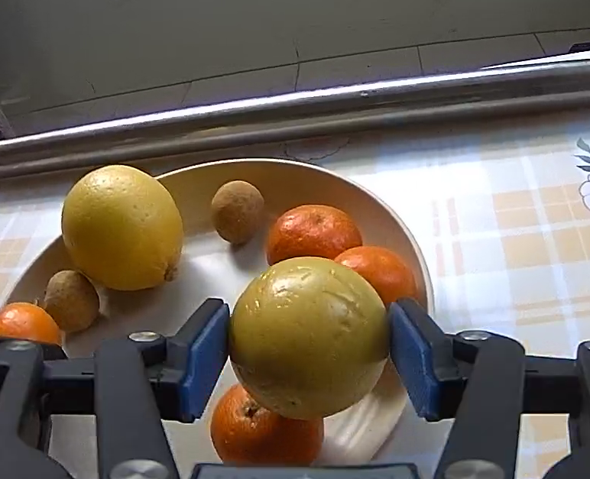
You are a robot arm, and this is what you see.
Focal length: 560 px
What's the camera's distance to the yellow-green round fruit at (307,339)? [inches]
4.8 inches

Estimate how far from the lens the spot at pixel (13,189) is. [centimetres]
37.0 centimetres

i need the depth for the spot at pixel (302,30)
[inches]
51.7 inches

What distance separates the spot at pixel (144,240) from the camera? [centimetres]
23.9 centimetres

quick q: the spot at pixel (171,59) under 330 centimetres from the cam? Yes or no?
yes

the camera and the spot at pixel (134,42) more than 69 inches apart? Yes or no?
no

